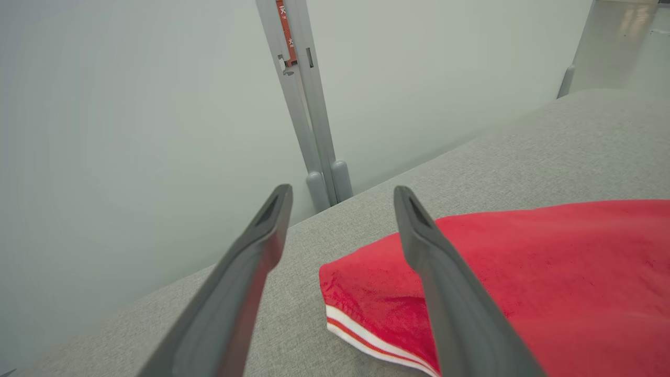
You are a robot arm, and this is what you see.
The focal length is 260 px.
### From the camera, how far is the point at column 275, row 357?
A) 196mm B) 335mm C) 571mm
A) 196mm

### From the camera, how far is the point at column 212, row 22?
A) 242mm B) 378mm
B) 378mm

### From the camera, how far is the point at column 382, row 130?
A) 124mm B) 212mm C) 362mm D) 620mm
D) 620mm

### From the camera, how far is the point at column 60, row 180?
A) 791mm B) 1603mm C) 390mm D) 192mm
C) 390mm

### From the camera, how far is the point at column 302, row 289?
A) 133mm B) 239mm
B) 239mm

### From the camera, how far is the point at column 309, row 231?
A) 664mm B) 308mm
B) 308mm

